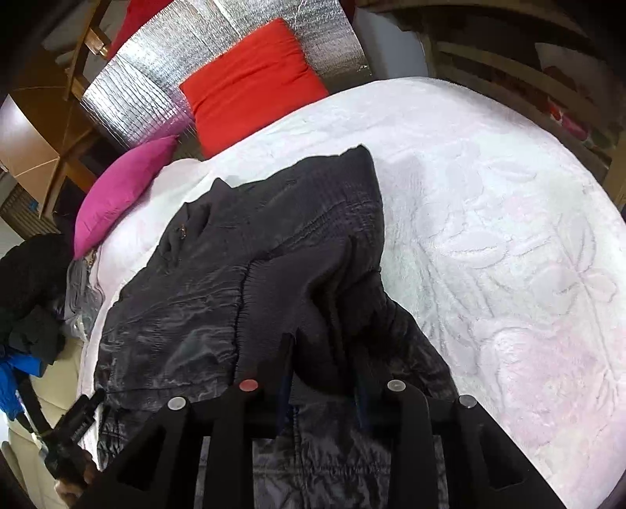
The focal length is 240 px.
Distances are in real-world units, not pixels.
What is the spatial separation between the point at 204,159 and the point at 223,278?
561 millimetres

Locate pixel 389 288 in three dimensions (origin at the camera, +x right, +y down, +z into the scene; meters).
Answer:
(0.058, 0.013, 0.183)

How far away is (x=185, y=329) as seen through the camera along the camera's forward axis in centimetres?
17.9

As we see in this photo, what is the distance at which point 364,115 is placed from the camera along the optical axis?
13.16 inches

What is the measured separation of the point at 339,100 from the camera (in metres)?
0.414

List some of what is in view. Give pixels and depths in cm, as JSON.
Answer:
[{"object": "bedspread", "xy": [508, 234], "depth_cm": 14.9}, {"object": "jacket", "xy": [204, 282], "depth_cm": 20.0}]

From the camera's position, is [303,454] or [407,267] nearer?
[303,454]

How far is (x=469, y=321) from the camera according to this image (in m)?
0.141

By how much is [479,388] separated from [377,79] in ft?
2.967

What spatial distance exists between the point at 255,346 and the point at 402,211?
17.3 cm

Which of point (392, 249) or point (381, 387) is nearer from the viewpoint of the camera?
point (381, 387)

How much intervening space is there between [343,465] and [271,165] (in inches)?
14.90

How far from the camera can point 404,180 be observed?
0.744 feet

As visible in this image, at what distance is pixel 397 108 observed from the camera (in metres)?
0.312

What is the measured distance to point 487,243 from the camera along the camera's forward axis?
0.158m

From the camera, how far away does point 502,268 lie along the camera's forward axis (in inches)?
5.59

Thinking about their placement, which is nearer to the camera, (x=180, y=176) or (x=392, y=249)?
(x=392, y=249)

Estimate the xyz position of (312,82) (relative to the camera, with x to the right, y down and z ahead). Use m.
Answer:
(-0.010, -0.510, 0.500)
